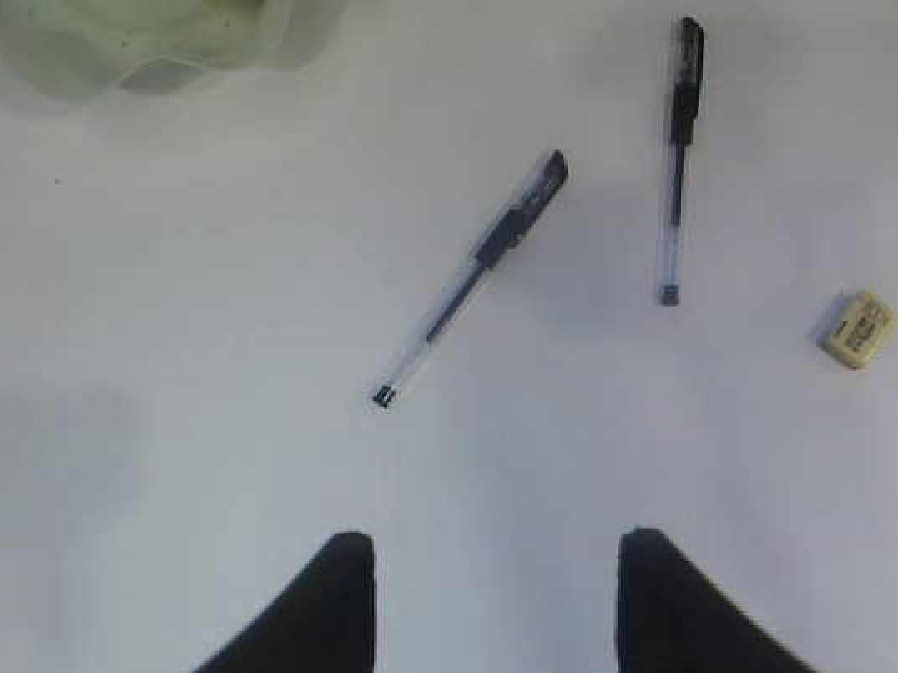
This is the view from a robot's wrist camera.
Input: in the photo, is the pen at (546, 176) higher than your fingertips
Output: yes
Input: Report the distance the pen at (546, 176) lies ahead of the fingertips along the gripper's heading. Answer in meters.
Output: 0.305 meters
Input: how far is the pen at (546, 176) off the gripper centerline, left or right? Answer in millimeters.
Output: right: 26 millimeters
